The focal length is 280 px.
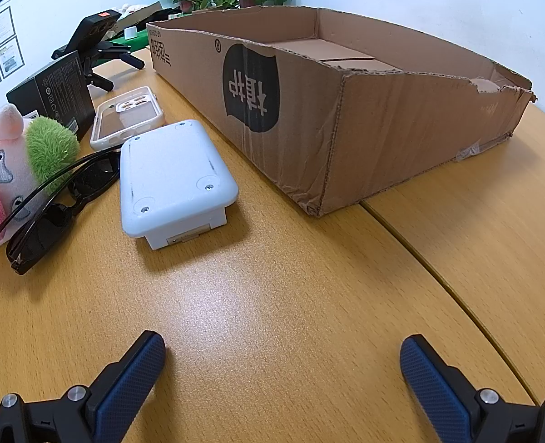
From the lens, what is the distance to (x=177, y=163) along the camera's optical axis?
0.509 feet

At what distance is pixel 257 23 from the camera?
15.89 inches

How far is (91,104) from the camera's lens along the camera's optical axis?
10.35 inches

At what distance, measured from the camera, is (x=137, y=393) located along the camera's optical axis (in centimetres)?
7.5

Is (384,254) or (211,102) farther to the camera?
(211,102)

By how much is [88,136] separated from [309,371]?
1.015 ft

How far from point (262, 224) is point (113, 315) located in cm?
9.8

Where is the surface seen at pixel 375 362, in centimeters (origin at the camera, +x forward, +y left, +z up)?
(10.7, -4.6, -6.2)

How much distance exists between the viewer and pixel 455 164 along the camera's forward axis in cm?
20.6

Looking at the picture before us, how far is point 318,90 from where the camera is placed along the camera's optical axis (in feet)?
0.336

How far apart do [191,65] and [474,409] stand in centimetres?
28.4

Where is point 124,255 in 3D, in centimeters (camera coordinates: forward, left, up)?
(15.1, 8.9, -1.8)

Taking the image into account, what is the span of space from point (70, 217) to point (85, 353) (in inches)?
3.92

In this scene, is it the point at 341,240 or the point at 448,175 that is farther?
the point at 448,175

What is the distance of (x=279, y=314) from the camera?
0.125 meters

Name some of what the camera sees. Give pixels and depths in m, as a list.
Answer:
- phone case (127, 117): 0.259 m

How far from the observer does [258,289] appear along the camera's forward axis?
13.4 centimetres
